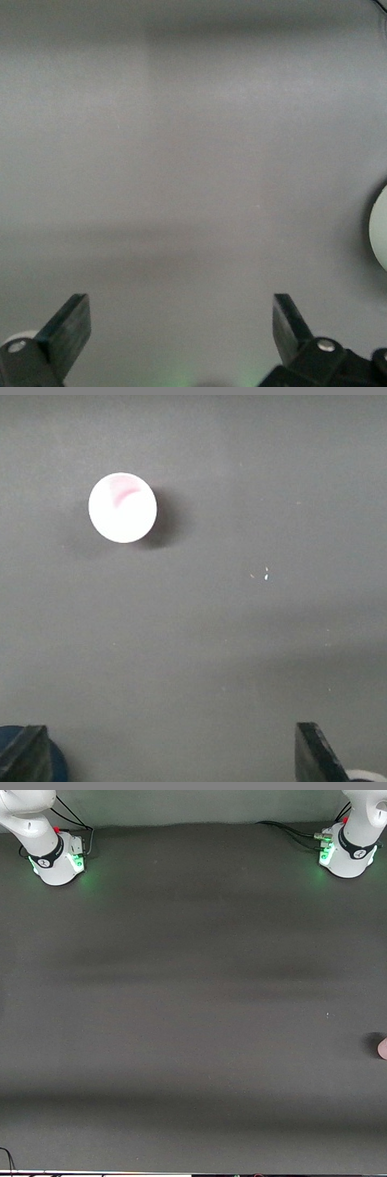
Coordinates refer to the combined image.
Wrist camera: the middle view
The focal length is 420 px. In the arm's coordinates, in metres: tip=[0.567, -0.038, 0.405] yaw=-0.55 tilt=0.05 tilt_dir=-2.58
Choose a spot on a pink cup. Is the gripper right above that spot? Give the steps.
Pink cup: pixel (122, 507)
Where the gripper would land: (199, 597)
Gap right in the picture ≈ -0.091 m
Gap up in the picture ≈ 0.118 m
Picture right, in the arm's axes = (cos(yaw), sin(yaw)) = (cos(-0.55), sin(-0.55)) = (0.853, -0.523)
Picture up, in the arm's axes = (-sin(yaw), cos(yaw)) = (0.523, 0.853)
Move = gap right × picture right + gap up × picture up = -0.091 × (0.853, -0.523) + 0.118 × (0.523, 0.853) = (-0.016, 0.148) m
Goal = tip + move = (0.567, -0.038) + (-0.016, 0.148) = (0.551, 0.110) m
Distance to move = √((-0.016)² + 0.148²) = 0.149 m
Lined up (within 0.02 m)? 0.149 ≥ 0.02, so no
